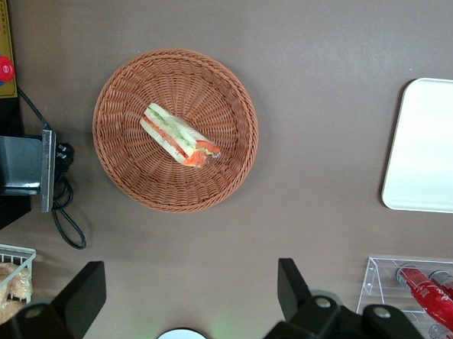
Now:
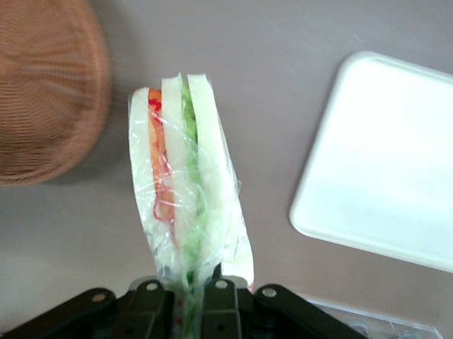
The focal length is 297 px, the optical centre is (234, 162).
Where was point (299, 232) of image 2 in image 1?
[389, 208]
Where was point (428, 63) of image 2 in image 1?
out of view
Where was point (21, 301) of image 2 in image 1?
[186, 298]
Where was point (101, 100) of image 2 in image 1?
[255, 141]
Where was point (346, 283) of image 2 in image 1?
[427, 241]
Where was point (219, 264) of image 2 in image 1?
moved
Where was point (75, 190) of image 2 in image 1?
[224, 207]
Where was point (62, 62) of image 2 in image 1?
[217, 120]
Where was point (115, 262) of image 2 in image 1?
[256, 256]
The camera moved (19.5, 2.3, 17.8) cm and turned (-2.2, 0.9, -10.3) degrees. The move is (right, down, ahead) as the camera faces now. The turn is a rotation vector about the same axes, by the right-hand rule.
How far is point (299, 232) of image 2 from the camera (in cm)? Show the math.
Same point in image 1: (389, 208)
Lens distortion: small
With the camera's turn undone = (389, 208) rotated by (2.2, -0.9, 10.3) degrees = (373, 222)
Parallax in x = 373 - 299 = 74 px
Pixels from centre = 373 - 234 = 139 px
Depth = (focal length × move right - pixels from centre × move ahead) / parallax = (297 × 19.5 - 139 × 17.8) / 74 = (5791.5 - 2474.2) / 74 = 3317.3 / 74 = 44.8 cm
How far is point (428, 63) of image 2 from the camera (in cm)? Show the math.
Same point in image 1: out of view, so can't triangulate
Depth ≈ 37.5 cm
